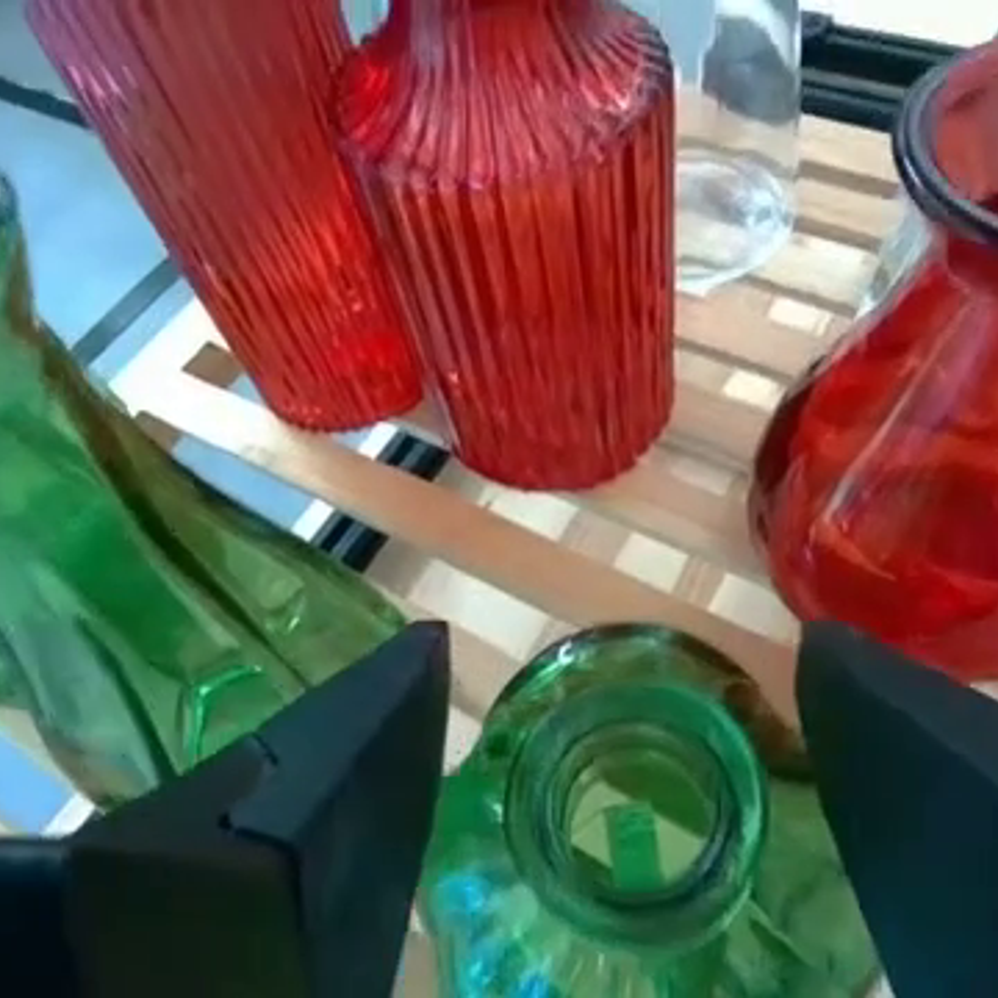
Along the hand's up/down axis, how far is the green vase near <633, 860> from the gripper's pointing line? Nudge it 0.009 m down.
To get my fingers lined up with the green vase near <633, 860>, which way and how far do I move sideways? About 0.002 m to the left.
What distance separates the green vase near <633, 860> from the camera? 0.090 m from the camera.
